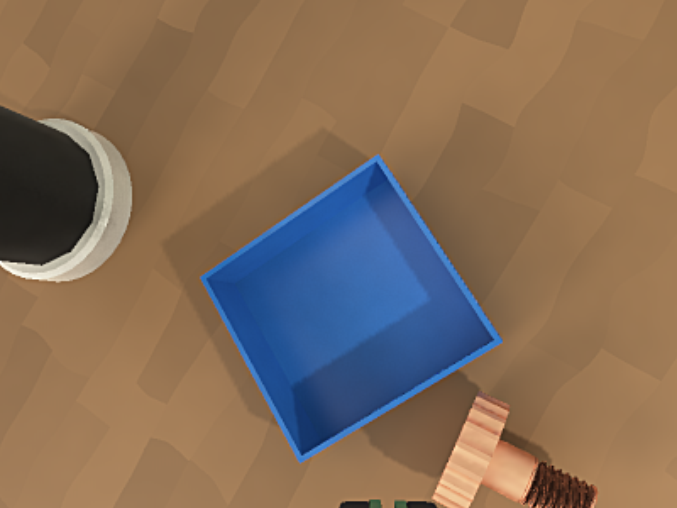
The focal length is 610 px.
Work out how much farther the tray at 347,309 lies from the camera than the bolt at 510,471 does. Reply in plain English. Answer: Seen from the camera, the tray at 347,309 lies further off than the bolt at 510,471 by about 55 millimeters.
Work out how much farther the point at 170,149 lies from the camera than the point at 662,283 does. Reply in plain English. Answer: Seen from the camera, the point at 170,149 lies further off than the point at 662,283 by about 71 millimeters.
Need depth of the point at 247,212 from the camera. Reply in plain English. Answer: The point at 247,212 sits 316 millimeters from the camera.
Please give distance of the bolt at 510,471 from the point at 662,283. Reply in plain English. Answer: Going straight from the bolt at 510,471 to the point at 662,283 covers 104 millimeters.
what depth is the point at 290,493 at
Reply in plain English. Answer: The estimated depth of the point at 290,493 from the camera is 293 millimeters.
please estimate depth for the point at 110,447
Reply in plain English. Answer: Measured from the camera, the point at 110,447 is 321 millimeters away.
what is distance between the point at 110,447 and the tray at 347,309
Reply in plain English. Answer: The Euclidean distance from the point at 110,447 to the tray at 347,309 measures 150 millimeters.
